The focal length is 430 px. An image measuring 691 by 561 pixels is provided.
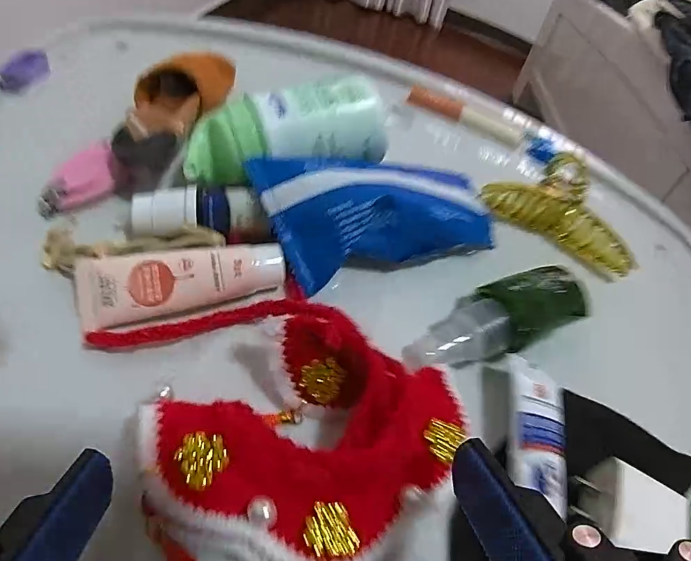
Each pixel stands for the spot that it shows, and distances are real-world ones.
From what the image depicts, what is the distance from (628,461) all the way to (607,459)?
22mm

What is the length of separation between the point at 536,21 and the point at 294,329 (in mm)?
2023

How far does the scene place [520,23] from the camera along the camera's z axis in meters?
1.538

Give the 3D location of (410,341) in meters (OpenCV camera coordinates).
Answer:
(0.026, 0.024, 0.166)

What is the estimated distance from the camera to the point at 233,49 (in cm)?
28.8

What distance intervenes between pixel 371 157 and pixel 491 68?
5.078 feet

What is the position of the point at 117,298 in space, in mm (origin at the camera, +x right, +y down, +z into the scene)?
(-82, 5, 139)

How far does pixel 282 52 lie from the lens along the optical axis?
11.72 inches

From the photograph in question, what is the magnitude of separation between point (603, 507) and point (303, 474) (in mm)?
110

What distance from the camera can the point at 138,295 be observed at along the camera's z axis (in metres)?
0.141

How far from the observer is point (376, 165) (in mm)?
183

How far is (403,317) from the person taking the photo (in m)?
0.172

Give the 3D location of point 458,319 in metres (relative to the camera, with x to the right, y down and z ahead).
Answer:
(0.046, 0.015, 0.170)

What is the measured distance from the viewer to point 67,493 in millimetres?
68

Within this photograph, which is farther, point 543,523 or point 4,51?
point 4,51

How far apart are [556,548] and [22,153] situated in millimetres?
284

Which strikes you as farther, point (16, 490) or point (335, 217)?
point (335, 217)

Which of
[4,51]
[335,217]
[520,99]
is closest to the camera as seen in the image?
[335,217]

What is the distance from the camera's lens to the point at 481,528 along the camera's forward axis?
0.284 feet

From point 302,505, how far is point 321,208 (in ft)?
0.343

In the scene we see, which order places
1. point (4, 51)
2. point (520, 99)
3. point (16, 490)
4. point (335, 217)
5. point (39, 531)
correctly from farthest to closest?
point (520, 99)
point (4, 51)
point (335, 217)
point (16, 490)
point (39, 531)

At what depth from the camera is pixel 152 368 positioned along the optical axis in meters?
0.134

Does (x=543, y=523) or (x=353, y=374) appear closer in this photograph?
(x=543, y=523)
